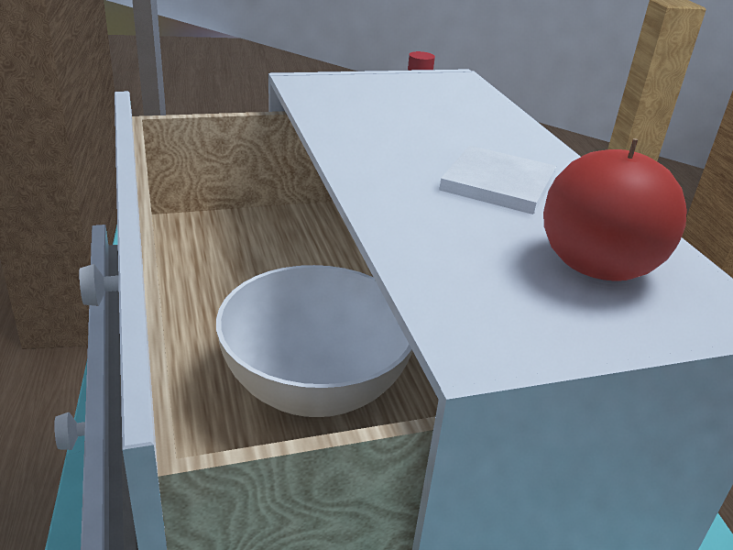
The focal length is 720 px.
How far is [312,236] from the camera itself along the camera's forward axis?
0.66 m

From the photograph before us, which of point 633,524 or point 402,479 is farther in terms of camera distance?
point 633,524

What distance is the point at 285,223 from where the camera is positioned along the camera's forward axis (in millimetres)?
672

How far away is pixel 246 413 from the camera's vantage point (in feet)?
1.52

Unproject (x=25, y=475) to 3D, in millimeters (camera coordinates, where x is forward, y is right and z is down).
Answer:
(1730, -822, 482)

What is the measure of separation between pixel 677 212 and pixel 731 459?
150 millimetres

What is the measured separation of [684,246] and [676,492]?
0.14 meters

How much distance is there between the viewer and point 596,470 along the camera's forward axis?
37.1cm

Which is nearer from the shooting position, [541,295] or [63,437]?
[541,295]

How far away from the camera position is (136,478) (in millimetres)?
295

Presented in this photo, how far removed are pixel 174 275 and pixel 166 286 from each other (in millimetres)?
17

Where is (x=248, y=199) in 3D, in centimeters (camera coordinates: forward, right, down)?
(68.7, -11.3, -7.2)

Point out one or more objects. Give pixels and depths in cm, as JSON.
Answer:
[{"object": "bowl", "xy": [311, 339], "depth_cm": 51.9}]

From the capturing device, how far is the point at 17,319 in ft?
6.70

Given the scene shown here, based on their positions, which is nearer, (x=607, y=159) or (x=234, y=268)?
(x=607, y=159)

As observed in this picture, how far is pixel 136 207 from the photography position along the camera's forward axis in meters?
0.44

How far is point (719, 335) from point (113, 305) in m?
0.46

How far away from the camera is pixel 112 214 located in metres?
2.42
